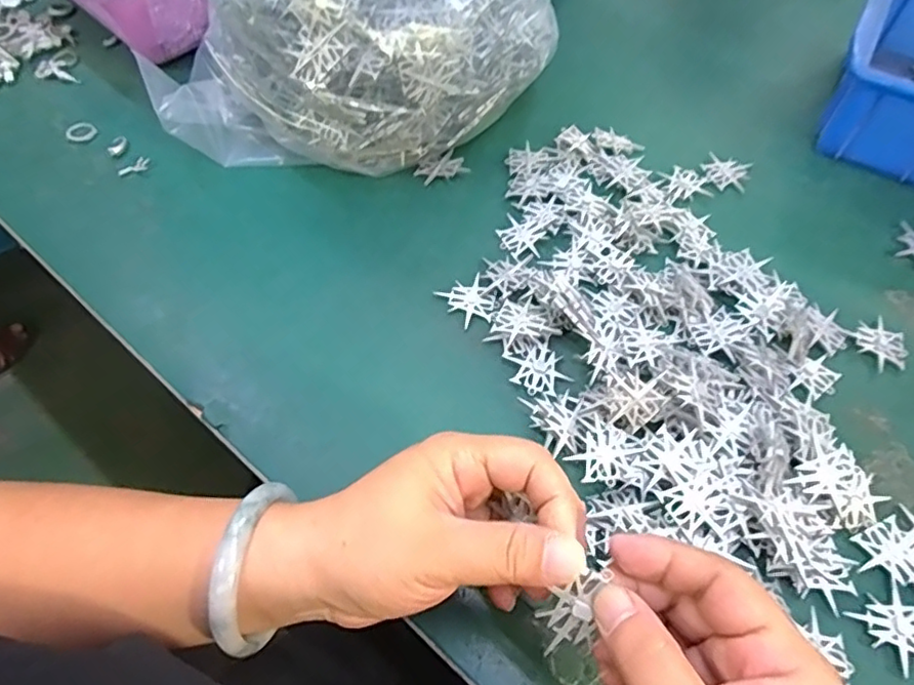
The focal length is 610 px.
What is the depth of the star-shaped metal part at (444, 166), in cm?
45.0
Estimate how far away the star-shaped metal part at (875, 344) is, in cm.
37.4
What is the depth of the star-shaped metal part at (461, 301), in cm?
38.7
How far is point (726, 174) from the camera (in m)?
0.450
